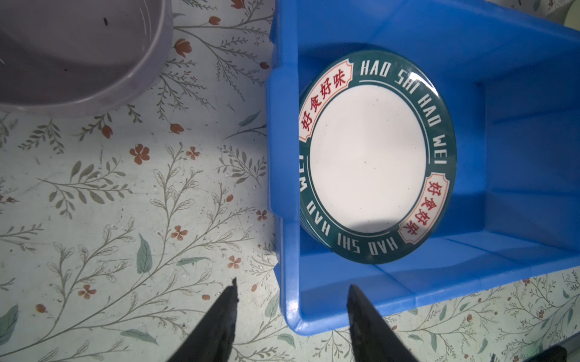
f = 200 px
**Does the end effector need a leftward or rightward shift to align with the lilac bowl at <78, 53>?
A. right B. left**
B

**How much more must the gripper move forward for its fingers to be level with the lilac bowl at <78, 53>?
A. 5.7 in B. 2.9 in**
A

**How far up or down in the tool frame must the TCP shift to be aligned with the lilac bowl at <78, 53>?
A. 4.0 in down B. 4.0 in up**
B

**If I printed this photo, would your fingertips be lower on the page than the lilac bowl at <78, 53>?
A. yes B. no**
A

